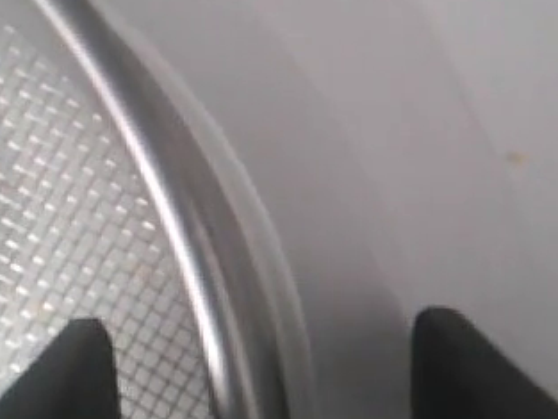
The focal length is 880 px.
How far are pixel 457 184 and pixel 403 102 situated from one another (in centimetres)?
1.4

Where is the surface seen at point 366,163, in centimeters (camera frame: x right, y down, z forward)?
(1.3, -0.7, 13.1)

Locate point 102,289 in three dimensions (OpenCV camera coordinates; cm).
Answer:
(-2.7, 1.2, 13.6)

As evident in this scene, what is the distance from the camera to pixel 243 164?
13.4 cm

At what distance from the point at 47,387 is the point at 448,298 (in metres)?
0.058

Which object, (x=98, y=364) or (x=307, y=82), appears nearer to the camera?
(x=98, y=364)

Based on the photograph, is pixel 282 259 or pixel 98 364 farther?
pixel 282 259

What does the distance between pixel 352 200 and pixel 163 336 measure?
0.035 metres

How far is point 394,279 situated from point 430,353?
0.020 m

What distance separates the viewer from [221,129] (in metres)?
0.135

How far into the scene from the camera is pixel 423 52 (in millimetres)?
130

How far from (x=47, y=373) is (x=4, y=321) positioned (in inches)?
1.46

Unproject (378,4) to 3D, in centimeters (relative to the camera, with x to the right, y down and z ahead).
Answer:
(1.5, -3.1, 13.2)

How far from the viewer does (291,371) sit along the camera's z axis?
12.9 centimetres

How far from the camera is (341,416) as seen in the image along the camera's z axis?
12.9cm

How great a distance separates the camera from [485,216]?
127 mm

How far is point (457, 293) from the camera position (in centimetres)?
12.7

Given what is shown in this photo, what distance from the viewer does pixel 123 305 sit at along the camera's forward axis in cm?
13.5

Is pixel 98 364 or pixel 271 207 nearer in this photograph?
pixel 98 364

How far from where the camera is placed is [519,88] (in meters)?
0.128

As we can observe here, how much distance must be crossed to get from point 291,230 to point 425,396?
4.0cm
